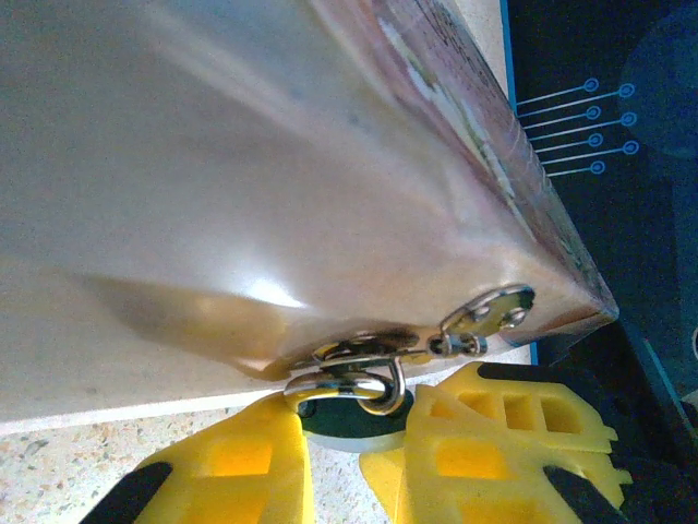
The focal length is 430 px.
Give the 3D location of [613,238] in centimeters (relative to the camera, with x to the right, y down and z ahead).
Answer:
(35.7, -3.1, 56.9)

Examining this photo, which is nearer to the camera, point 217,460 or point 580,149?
point 217,460

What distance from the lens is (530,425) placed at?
12.0 centimetres

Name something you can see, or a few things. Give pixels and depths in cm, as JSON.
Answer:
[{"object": "hasp", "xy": [491, 311], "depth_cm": 8.6}, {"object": "pink tin", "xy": [273, 164], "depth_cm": 4.8}]

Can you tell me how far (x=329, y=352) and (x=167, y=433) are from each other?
11.5 centimetres

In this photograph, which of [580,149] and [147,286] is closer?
[147,286]

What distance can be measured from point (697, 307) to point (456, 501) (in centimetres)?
62.8

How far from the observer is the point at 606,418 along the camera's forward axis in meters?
0.123

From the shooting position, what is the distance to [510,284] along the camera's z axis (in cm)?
8.0

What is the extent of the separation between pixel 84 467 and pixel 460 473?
0.135 m

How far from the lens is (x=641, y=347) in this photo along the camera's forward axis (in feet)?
0.473

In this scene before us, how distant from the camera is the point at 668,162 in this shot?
1.727 ft

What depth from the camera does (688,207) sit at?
1.701ft

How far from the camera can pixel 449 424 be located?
2.95 inches

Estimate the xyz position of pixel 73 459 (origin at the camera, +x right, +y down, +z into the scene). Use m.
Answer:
(-0.091, 0.065, 0.138)

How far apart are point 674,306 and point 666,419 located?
1.713 feet

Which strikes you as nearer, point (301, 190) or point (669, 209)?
point (301, 190)

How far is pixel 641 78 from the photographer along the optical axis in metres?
0.534
